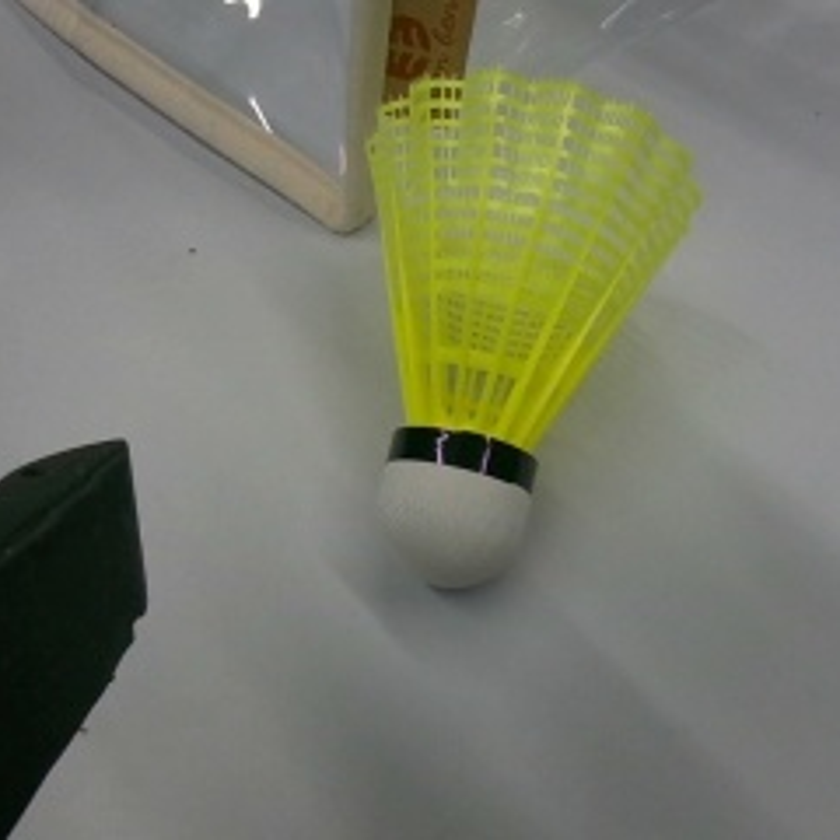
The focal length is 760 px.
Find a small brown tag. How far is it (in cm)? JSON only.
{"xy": [432, 43], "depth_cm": 15.5}
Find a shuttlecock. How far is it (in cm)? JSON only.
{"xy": [498, 351], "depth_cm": 12.5}
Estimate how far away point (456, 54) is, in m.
0.157
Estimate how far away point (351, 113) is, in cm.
16.4
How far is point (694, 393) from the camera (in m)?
0.161
